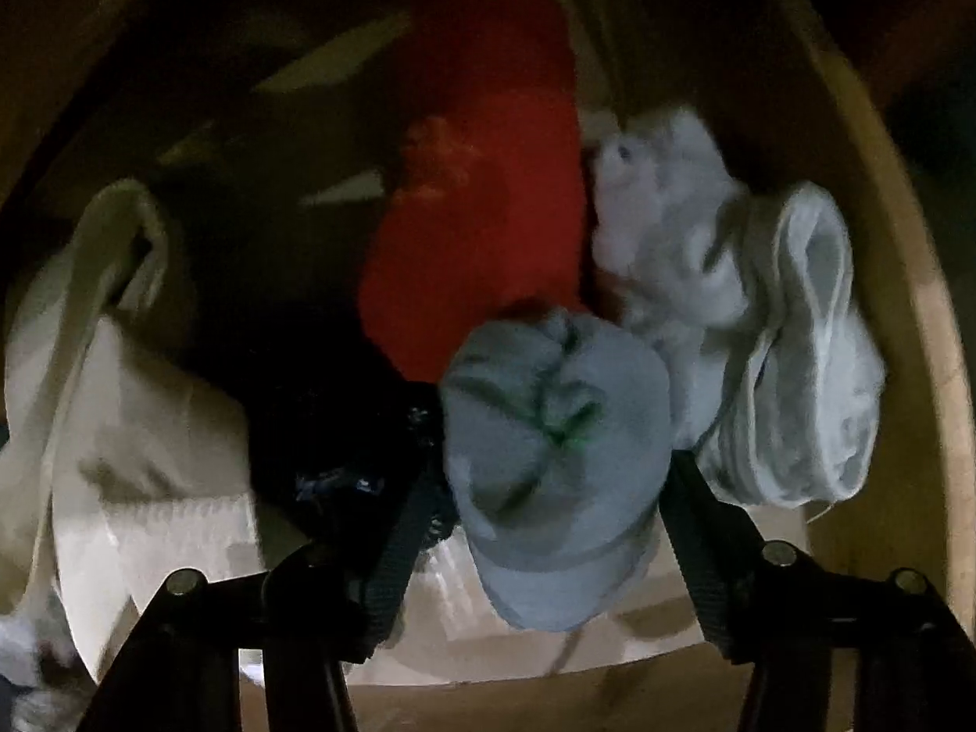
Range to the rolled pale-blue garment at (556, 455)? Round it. 8cm.
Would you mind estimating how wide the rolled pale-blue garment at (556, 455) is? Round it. 4cm.
